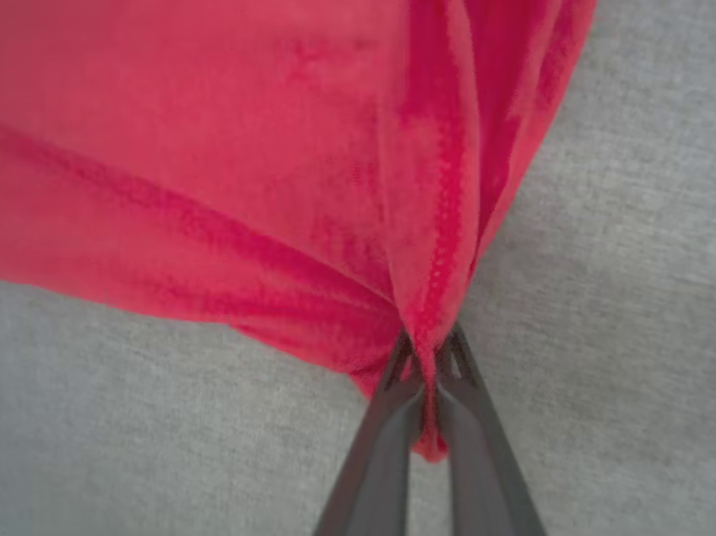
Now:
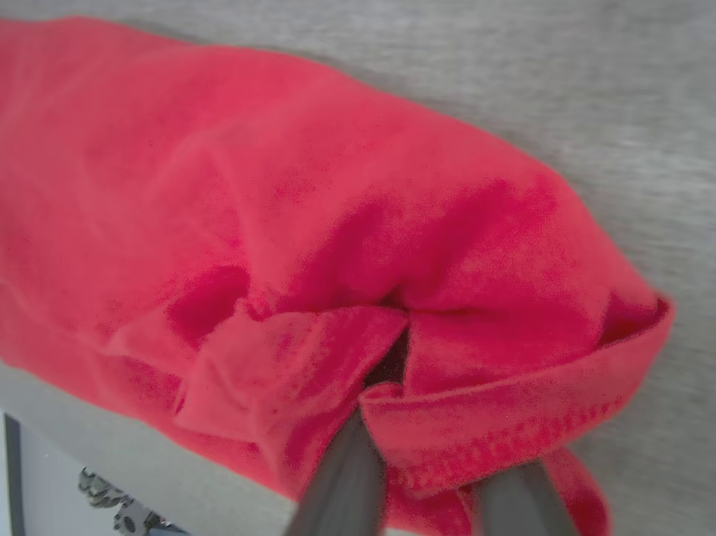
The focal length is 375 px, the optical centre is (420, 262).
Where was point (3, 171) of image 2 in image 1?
out of view
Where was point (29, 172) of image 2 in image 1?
out of view
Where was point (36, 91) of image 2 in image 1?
out of view
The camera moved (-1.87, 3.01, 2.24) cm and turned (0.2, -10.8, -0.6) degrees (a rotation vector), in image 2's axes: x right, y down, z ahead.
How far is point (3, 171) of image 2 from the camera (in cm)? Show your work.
Match in image 1: out of view, so can't triangulate
Estimated depth ≈ 14.8 cm
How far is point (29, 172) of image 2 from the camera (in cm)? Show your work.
Match in image 1: out of view, so can't triangulate
Estimated depth ≈ 14.3 cm
